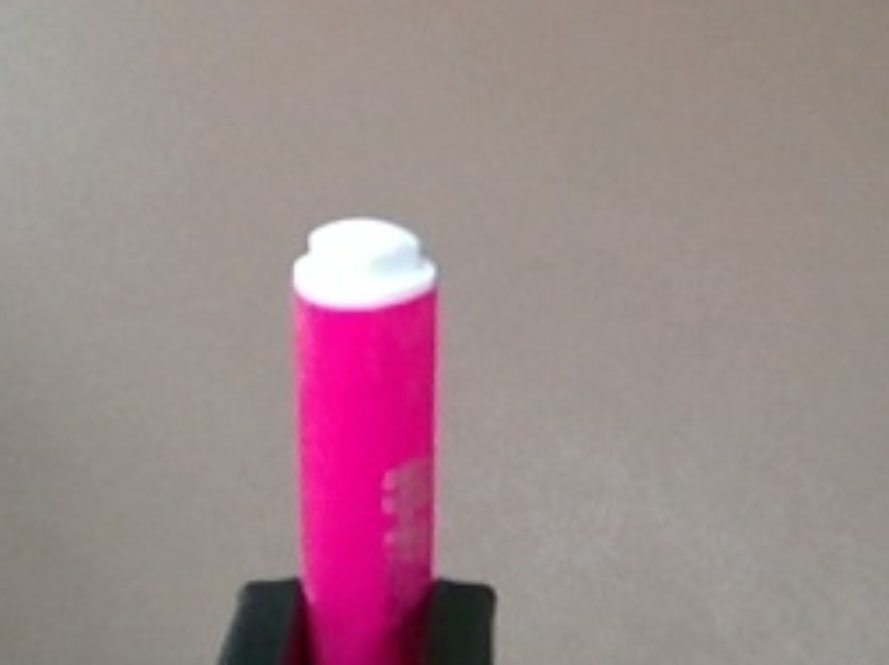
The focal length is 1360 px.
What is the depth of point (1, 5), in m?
0.46
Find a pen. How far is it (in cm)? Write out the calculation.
Location: (369, 498)
Edges: (306, 619), (421, 619)
Apparent size = 421 - 306 = 115 px
Physical size: about 1.2 cm
Distance from the camera = focal length * physical size / apparent size = 1360 * 1.2 / 115 = 14.2 cm
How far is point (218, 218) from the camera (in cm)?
39.5
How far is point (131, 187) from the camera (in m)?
0.41
